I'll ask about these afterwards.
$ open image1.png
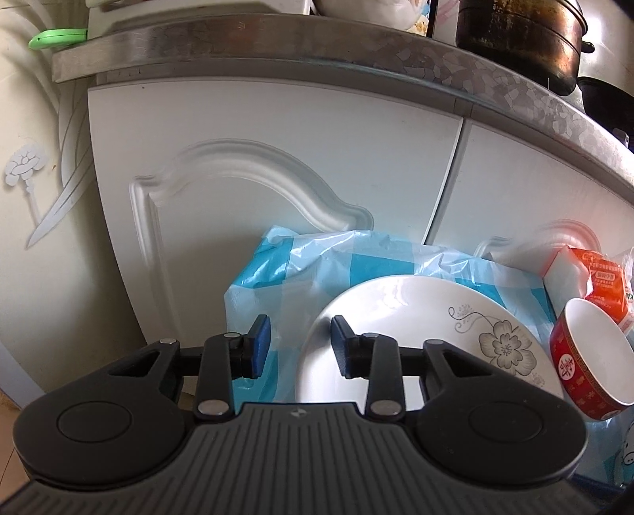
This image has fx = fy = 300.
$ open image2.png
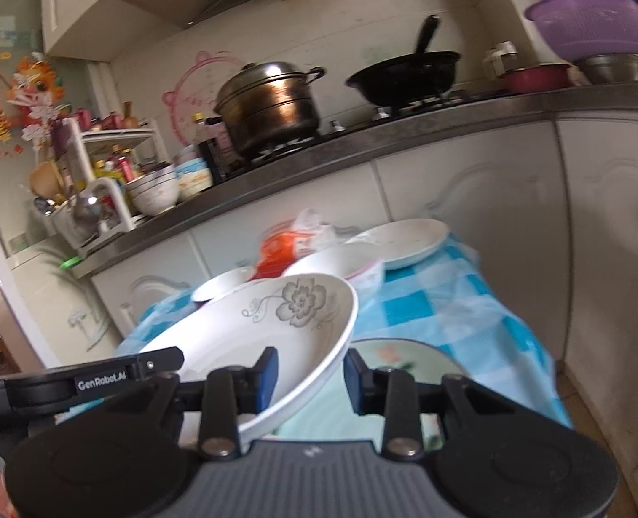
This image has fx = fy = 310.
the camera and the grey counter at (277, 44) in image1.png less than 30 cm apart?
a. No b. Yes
b.

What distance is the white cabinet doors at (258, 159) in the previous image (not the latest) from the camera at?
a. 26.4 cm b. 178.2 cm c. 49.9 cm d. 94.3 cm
a.

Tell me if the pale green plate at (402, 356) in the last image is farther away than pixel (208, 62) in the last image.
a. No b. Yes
a.

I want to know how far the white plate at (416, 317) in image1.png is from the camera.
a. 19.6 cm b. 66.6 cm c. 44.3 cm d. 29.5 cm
a.

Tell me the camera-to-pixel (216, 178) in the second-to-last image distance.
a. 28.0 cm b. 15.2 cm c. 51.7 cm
a.

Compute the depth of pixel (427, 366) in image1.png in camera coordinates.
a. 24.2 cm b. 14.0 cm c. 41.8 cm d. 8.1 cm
d.

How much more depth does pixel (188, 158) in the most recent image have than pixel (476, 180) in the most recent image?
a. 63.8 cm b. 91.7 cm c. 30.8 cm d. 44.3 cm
c.

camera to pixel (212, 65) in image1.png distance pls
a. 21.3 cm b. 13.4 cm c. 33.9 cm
a.

